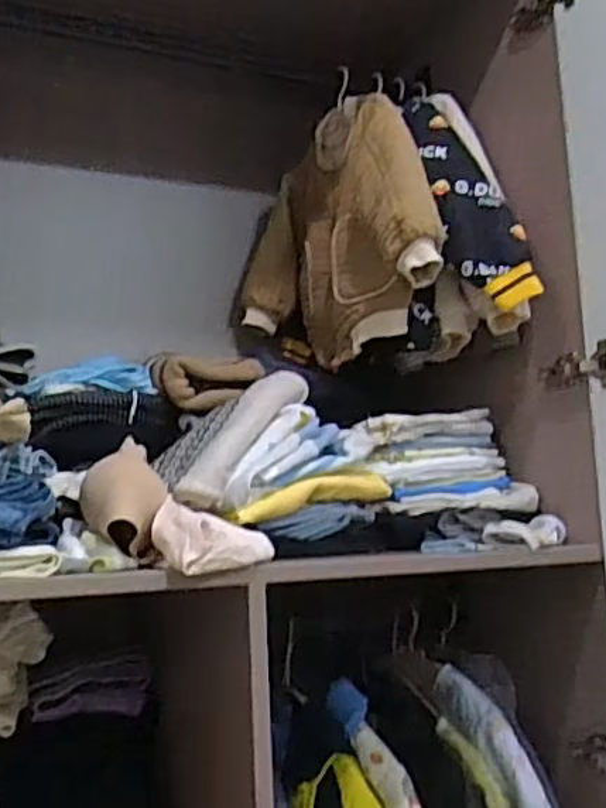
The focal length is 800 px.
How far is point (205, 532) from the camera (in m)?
0.779
